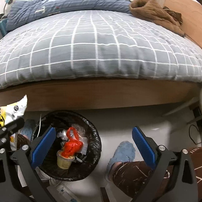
Given the grey checked cover @ (92,46) and the yellow cup @ (64,161), return the one closer to the camera. The grey checked cover
Please determine how far apart the bin @ (95,136) and the yellow cup @ (64,161) are. About 19.4 cm
farther from camera: pixel (94,72) or the knotted red plastic bag @ (72,146)? The knotted red plastic bag @ (72,146)
camera to pixel (142,98) distance pls About 33.7 cm
Does the bin @ (95,136) lie farther from the camera than pixel (103,173)? Yes or no? No
